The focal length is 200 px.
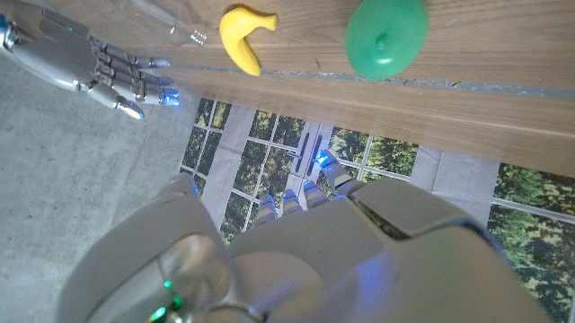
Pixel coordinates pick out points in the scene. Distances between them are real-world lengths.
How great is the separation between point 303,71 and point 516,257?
1.720 feet

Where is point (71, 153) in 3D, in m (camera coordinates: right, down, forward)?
(-0.722, -0.039, 0.686)

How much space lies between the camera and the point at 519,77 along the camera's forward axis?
0.732 feet

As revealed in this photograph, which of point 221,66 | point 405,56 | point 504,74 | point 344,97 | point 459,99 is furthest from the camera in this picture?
point 221,66

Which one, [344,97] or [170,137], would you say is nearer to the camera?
[344,97]

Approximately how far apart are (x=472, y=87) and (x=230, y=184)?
0.72 m

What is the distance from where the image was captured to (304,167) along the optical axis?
64.6cm

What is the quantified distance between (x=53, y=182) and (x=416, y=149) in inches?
43.95

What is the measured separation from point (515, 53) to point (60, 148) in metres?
1.07

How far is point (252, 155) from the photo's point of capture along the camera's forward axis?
30.06 inches

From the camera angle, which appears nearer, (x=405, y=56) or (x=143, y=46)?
(x=405, y=56)

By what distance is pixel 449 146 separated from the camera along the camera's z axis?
445 mm

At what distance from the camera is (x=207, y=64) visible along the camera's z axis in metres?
0.54

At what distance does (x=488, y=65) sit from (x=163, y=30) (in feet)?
1.88

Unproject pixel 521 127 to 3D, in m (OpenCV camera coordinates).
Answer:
(0.353, -0.053, 0.298)

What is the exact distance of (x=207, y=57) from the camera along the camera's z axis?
0.50 m

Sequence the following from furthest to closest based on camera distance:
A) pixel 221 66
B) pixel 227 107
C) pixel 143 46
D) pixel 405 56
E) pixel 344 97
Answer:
pixel 227 107, pixel 143 46, pixel 221 66, pixel 344 97, pixel 405 56

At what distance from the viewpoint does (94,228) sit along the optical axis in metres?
0.79

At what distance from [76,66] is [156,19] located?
0.694 ft

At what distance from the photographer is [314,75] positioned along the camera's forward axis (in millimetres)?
384

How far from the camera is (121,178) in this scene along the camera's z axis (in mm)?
822

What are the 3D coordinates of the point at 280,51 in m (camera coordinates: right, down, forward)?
(-0.004, -0.185, 0.352)

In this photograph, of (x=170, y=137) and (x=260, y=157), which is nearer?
(x=260, y=157)
